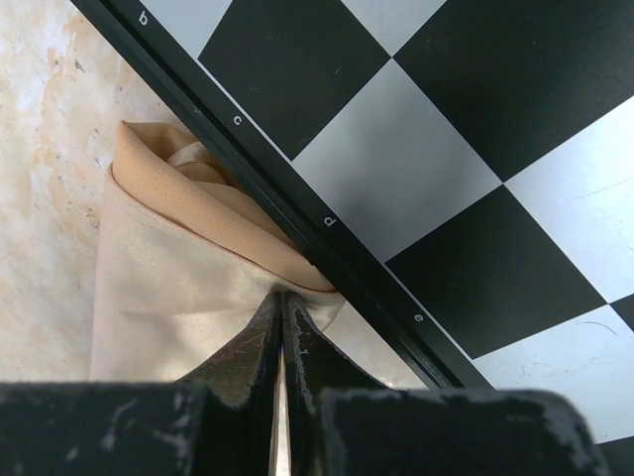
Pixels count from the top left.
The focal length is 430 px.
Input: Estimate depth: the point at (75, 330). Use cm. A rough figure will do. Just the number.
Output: 23
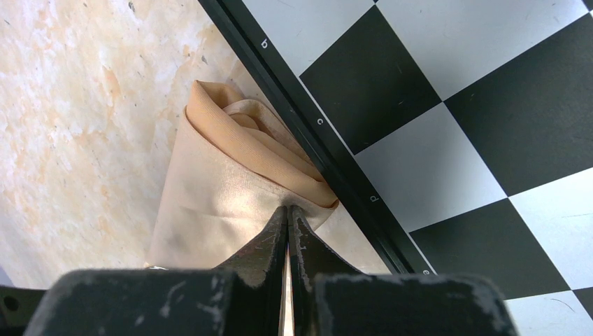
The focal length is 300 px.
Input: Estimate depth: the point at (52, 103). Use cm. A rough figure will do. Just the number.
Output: 25
